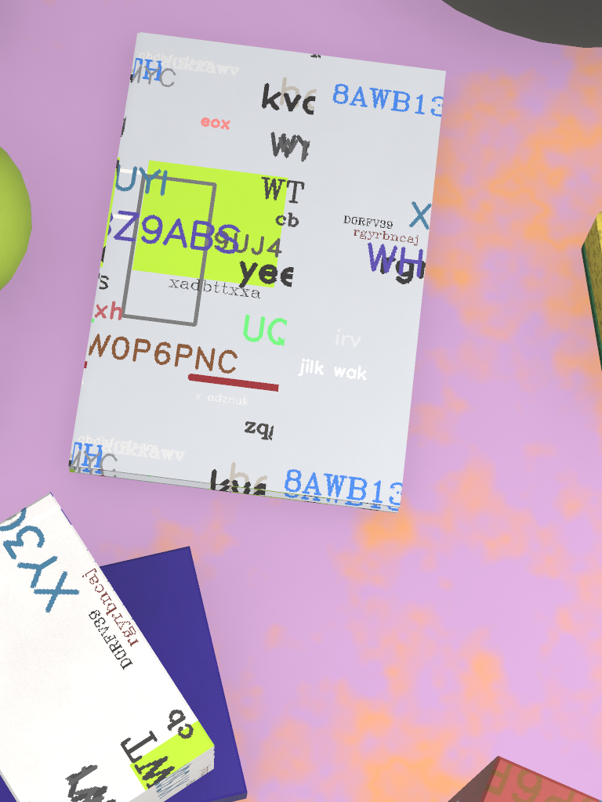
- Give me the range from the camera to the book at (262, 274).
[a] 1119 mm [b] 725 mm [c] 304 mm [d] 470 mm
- b
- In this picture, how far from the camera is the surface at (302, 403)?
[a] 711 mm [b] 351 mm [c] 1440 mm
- a
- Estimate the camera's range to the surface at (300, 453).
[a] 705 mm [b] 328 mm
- a
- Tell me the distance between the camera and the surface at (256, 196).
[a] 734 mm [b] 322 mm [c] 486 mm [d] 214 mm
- a
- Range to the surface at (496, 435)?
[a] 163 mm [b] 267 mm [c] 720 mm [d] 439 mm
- c
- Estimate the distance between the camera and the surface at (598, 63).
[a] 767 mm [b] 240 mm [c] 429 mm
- a
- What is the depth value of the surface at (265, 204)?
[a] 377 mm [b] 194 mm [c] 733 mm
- c
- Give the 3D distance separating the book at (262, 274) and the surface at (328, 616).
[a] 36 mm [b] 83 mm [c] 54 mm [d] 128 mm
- d
